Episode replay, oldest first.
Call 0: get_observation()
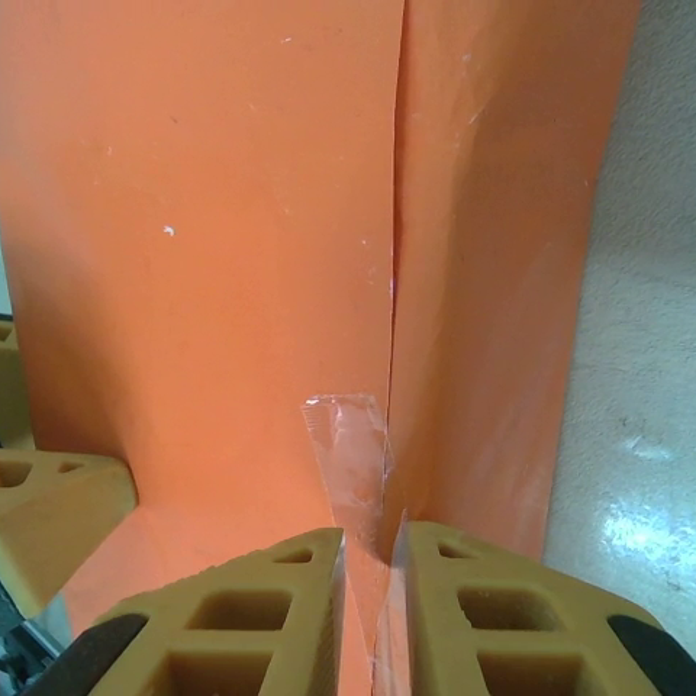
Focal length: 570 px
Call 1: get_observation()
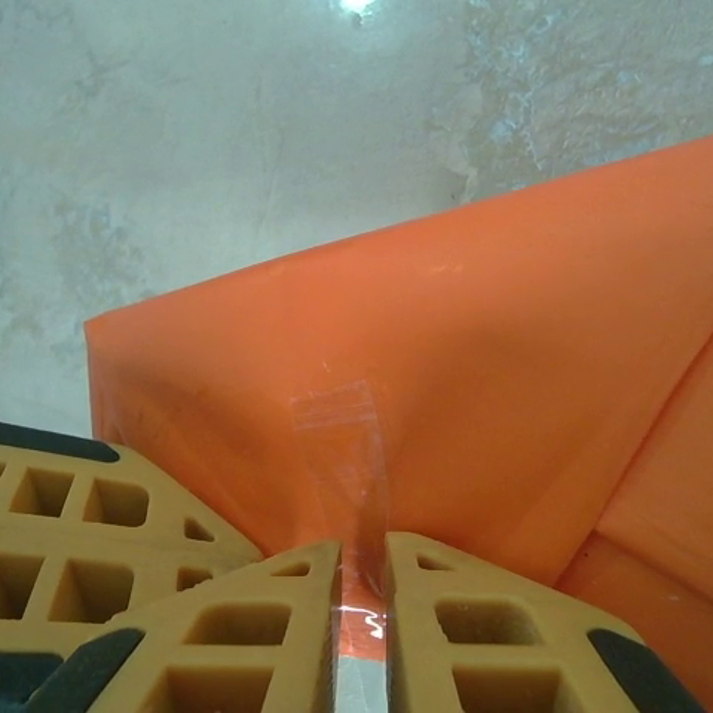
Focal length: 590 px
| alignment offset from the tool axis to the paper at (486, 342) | 16 mm right, then 38 mm up |
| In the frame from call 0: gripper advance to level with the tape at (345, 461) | 10 mm |
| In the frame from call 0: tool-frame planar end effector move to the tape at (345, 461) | 6 mm left, then 10 mm up |
